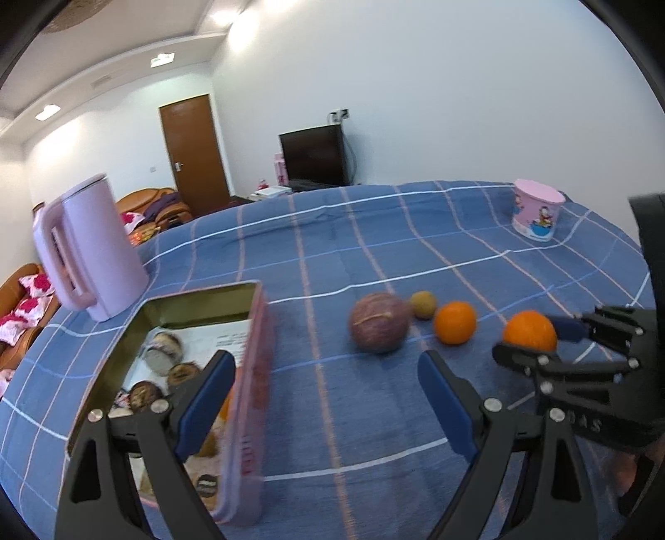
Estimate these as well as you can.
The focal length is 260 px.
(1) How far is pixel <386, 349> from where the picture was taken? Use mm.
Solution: 185 millimetres
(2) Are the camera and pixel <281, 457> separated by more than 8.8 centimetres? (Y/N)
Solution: Y
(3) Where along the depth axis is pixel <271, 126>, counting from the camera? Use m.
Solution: 2.191 metres
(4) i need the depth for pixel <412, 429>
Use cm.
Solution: 13.8 centimetres
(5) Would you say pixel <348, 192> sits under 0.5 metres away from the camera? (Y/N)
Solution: Y
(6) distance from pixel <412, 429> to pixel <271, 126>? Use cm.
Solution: 272.8 centimetres
